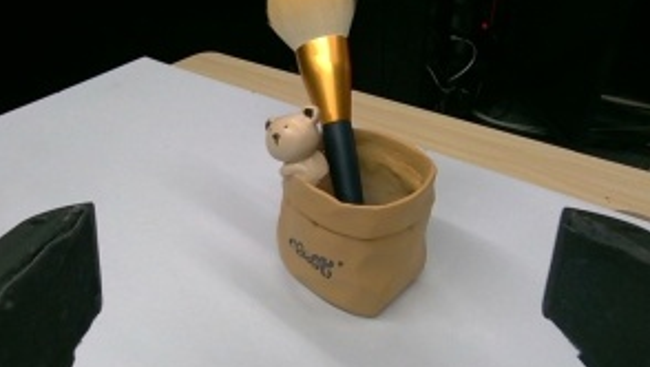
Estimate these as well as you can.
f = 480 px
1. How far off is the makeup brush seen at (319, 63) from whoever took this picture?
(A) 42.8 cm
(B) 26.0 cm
B
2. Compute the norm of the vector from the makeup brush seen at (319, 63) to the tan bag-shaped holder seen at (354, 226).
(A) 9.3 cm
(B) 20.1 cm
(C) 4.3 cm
A
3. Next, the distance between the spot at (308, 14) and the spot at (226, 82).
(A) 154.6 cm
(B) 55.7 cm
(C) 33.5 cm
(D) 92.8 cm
C
